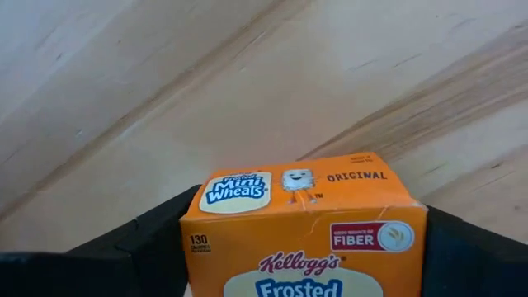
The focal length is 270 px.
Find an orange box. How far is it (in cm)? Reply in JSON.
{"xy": [303, 229], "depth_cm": 7.5}
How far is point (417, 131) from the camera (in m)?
0.105
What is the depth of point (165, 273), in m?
0.072
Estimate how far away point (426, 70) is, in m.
0.098
